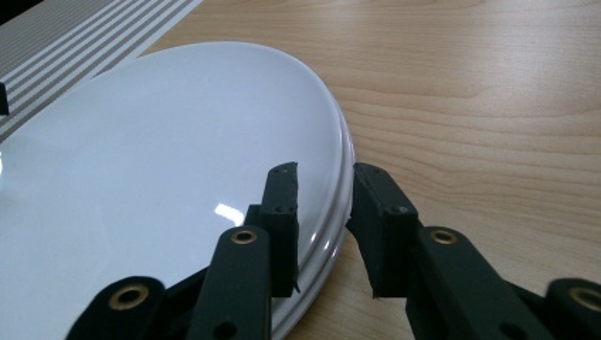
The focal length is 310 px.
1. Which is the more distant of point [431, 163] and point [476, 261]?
Point [431, 163].
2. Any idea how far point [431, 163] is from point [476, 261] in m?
0.095 meters.
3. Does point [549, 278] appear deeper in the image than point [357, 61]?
No.
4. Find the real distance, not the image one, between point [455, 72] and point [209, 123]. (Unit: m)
0.151 meters.
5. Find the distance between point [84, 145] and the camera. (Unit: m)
0.192 meters.
